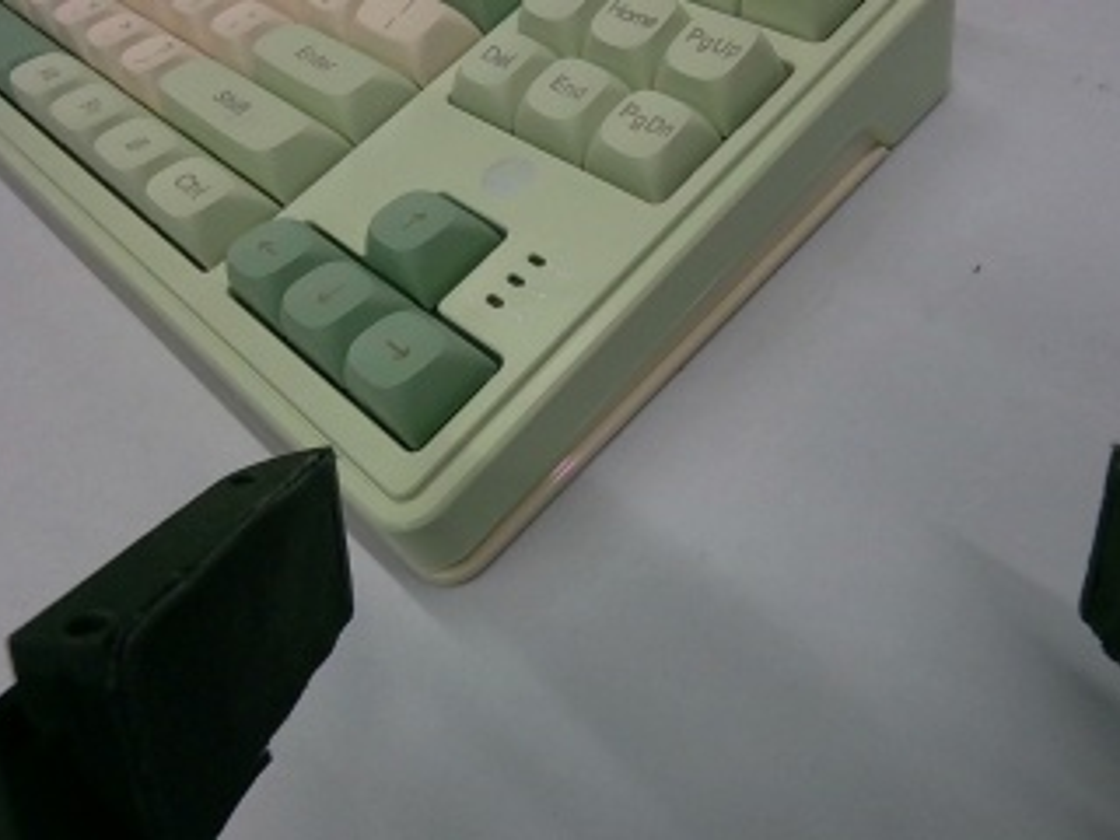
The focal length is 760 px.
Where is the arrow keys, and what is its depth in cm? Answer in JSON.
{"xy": [358, 306], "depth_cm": 12.0}
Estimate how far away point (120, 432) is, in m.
0.150
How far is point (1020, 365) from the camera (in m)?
0.131
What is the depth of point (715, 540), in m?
0.122
